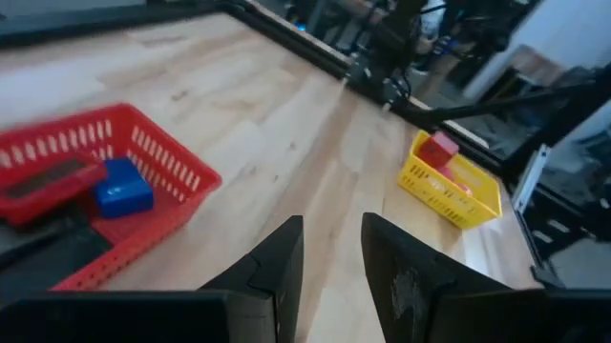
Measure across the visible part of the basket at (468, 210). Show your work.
Actual size ≈ 14.4 cm
Edges: (408, 155), (496, 216)
Apparent size = √((496 − 408)² + (216 − 155)²) = 107 px
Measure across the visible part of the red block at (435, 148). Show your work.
Actual size ≈ 4.5 cm
Edges: (426, 139), (448, 161)
Apparent size = √((448 − 426)² + (161 − 139)²) = 31 px
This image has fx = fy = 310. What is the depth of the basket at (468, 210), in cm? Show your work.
Depth = focal length × actual size / apparent size = 310 × 14.4 / 107 = 41.7 cm
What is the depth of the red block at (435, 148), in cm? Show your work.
Depth = focal length × actual size / apparent size = 310 × 4.5 / 31 = 45.0 cm
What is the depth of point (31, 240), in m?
0.195
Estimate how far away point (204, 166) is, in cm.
24.9
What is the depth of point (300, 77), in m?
0.612
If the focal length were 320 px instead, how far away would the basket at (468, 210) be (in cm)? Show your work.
Depth = focal length × actual size / apparent size = 320 × 14.4 / 107 = 43.1 cm
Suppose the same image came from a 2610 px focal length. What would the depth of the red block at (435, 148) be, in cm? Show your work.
Depth = focal length × actual size / apparent size = 2610 × 4.5 / 31 = 378.9 cm
